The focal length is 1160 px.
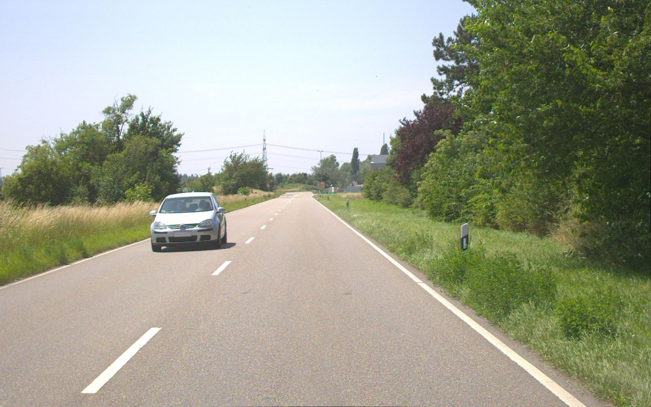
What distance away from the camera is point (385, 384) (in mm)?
9127

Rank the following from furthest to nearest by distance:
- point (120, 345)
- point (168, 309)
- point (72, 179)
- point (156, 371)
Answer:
point (72, 179) > point (168, 309) > point (120, 345) > point (156, 371)

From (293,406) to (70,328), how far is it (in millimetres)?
5437

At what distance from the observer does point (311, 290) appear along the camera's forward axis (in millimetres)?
17515

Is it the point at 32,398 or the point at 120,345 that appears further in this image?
the point at 120,345

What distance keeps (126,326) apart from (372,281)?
22.6 ft

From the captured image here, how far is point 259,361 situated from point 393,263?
44.7ft

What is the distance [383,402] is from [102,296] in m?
9.47

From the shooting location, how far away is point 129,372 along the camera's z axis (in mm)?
9706

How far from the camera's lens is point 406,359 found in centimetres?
1049

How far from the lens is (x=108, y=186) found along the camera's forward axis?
65447 millimetres

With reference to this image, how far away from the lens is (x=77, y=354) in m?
10.8

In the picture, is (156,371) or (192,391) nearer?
(192,391)

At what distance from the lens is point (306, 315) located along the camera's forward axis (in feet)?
46.2

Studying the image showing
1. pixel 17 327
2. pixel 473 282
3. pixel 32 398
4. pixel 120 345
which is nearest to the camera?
pixel 32 398

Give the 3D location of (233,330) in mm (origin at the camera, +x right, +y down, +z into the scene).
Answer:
(-969, 1404, 12528)

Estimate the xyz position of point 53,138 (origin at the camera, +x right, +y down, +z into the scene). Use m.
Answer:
(-16.95, -3.81, 72.85)

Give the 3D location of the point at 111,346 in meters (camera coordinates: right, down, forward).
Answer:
(-2.06, 1.42, 11.31)

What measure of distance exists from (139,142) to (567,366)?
58505 millimetres

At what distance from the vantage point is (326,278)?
1975 cm

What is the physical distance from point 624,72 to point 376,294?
806 centimetres

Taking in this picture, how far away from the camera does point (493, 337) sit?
12016 millimetres

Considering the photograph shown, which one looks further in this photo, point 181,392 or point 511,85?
point 511,85
